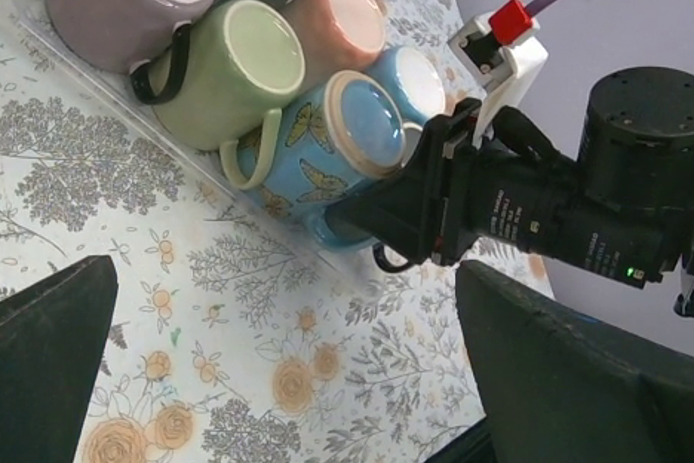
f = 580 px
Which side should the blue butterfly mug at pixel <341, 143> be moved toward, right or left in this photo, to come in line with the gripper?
left
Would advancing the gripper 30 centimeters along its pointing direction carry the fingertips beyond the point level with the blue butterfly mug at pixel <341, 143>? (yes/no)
yes
